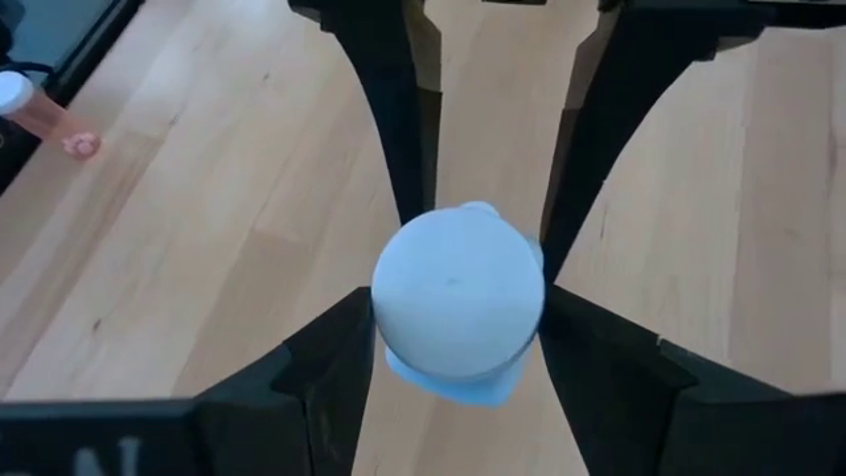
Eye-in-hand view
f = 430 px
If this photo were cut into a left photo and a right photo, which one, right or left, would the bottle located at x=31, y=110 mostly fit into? left
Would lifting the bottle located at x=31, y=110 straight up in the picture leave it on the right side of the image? no
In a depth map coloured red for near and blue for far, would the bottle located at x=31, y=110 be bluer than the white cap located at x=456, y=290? yes
